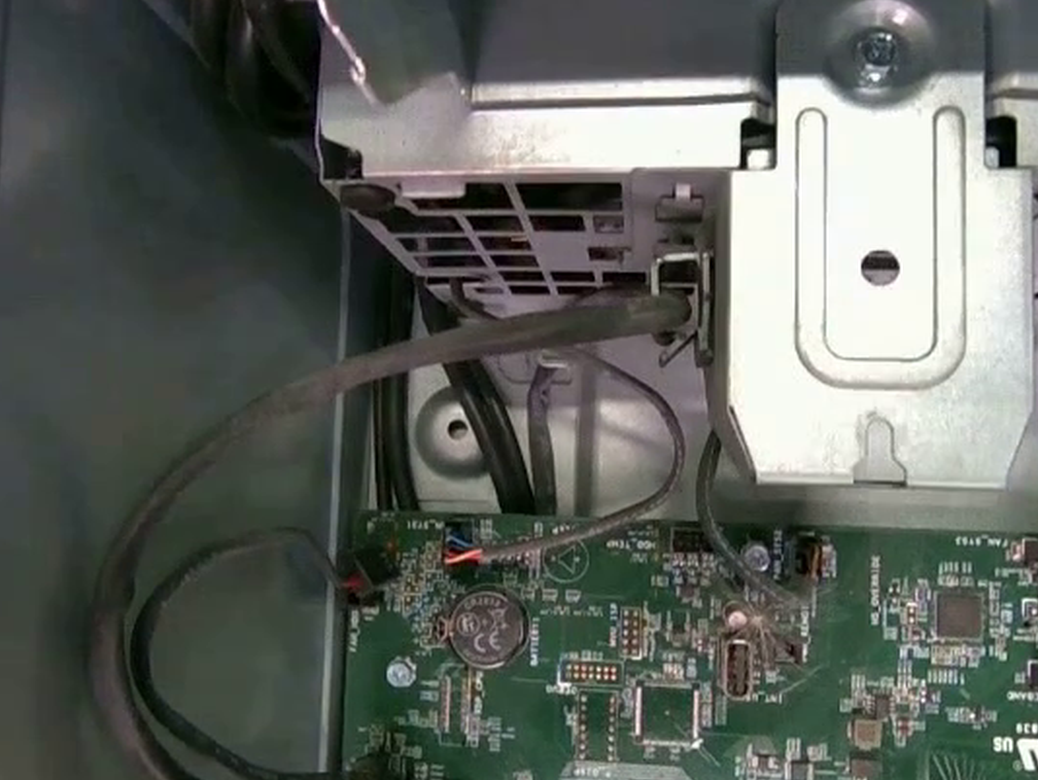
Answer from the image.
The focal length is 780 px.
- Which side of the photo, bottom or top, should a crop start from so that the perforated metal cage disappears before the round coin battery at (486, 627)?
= top
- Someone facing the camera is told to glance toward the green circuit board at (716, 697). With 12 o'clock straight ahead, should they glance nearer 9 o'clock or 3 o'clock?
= 9 o'clock
